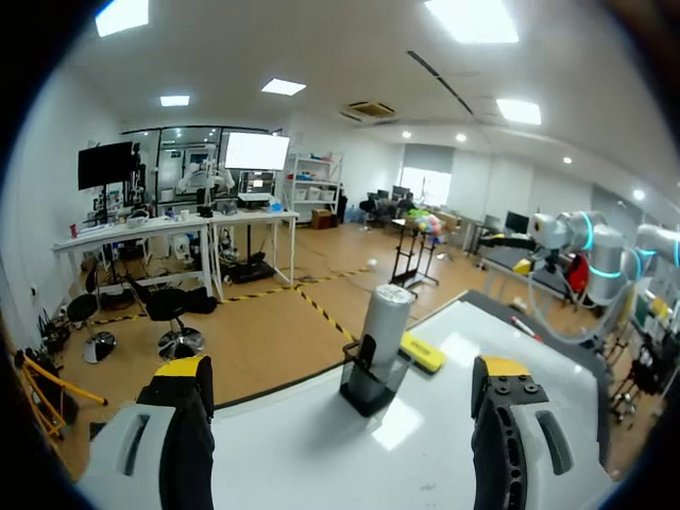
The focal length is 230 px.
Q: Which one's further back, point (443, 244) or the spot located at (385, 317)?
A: point (443, 244)
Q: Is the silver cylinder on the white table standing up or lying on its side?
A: Standing upright
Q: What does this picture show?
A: A wide-angle view of a robotics lab shows a gripper's two fingers over a white table with a silver cylinder in a dark holder and a yellow object beside it, with robot arms, desks and screens in the background.
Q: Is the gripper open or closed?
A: The gripper is open, with its two fingers spread wide apart.
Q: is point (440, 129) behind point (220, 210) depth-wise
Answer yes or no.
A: yes
